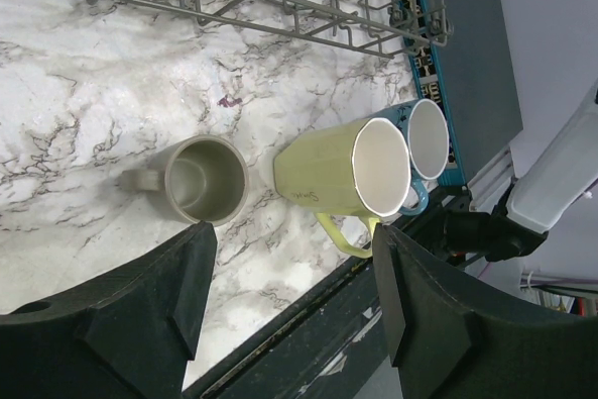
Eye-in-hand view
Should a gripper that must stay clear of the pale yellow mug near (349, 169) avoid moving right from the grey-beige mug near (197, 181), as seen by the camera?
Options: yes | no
yes
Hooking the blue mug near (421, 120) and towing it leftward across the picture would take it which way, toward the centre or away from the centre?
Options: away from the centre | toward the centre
toward the centre
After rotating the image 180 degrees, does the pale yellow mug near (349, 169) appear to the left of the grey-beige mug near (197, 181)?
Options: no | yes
yes
